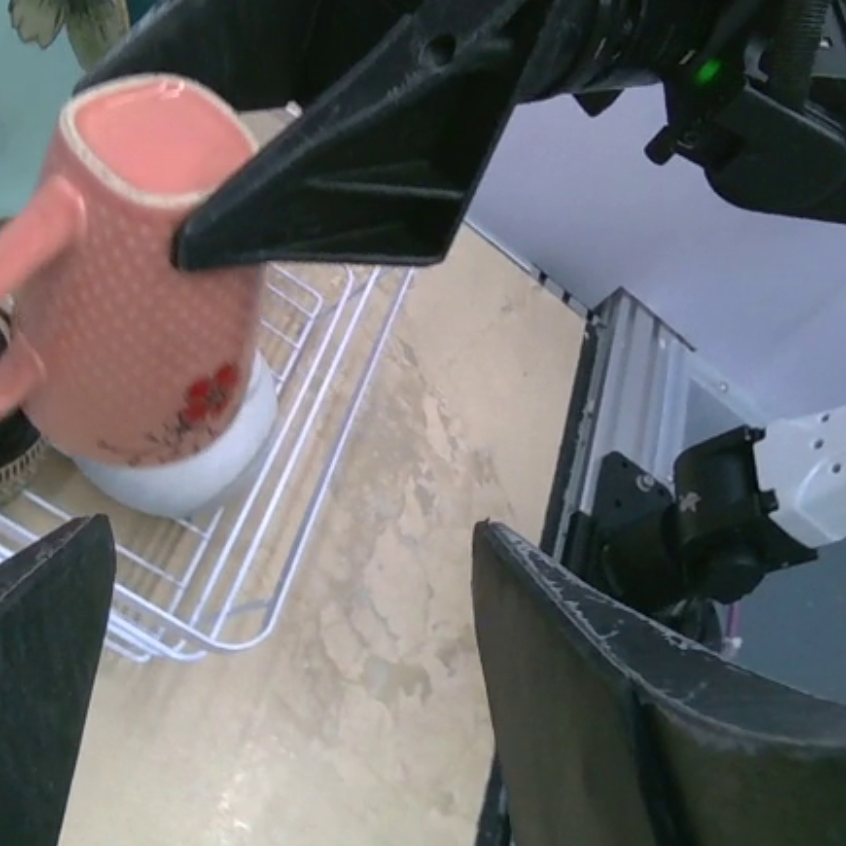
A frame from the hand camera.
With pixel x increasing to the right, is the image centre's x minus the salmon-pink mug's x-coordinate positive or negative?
positive
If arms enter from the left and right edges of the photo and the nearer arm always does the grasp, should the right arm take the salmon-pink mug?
no
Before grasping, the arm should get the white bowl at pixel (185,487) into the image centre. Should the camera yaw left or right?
left
